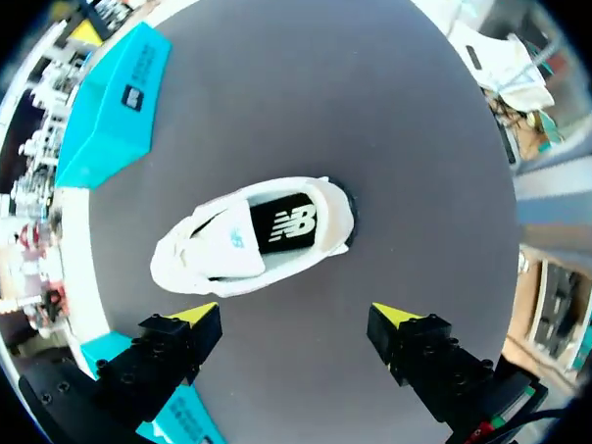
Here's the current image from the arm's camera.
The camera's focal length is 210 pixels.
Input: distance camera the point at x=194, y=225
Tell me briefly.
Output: The point at x=194, y=225 is at a depth of 0.198m.
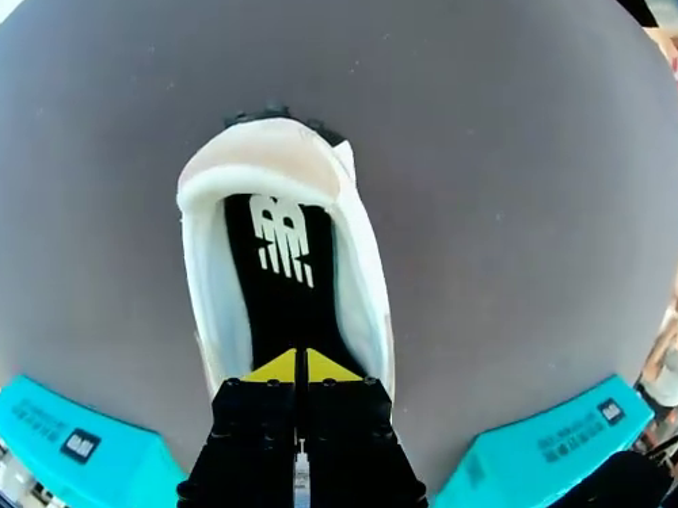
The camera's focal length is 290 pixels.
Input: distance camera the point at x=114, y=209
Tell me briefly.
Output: The point at x=114, y=209 is at a depth of 0.181m.
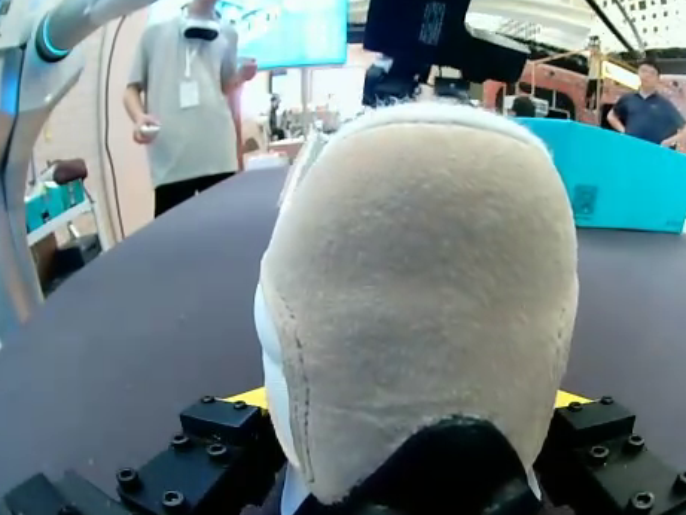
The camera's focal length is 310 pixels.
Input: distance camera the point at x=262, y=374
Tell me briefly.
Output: The point at x=262, y=374 is at a depth of 0.160m.
